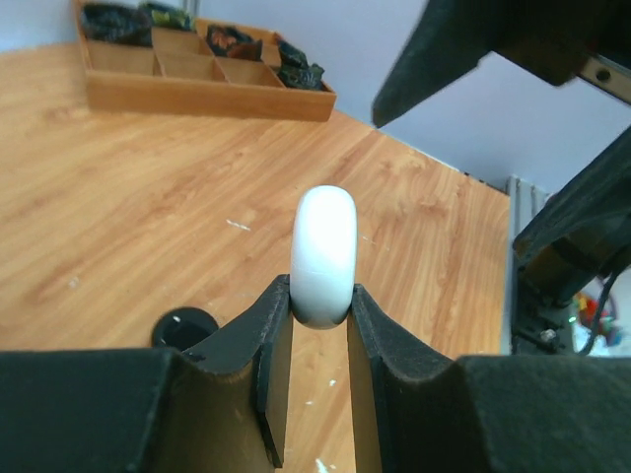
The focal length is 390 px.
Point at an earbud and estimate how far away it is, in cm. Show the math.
Location: (325, 224)
Endpoints: (318, 328), (329, 185)
Size in the image = √((329 - 318)² + (328 - 185)²) = 143 px
Physical size ≈ 4.6 cm
Distance = focal length · physical size / size in the image = 390 · 4.6 / 143 = 12.5 cm
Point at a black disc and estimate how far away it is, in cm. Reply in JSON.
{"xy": [182, 327], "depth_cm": 28.0}
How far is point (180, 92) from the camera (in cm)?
49.6
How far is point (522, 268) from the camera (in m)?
0.479
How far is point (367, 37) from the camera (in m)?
0.694
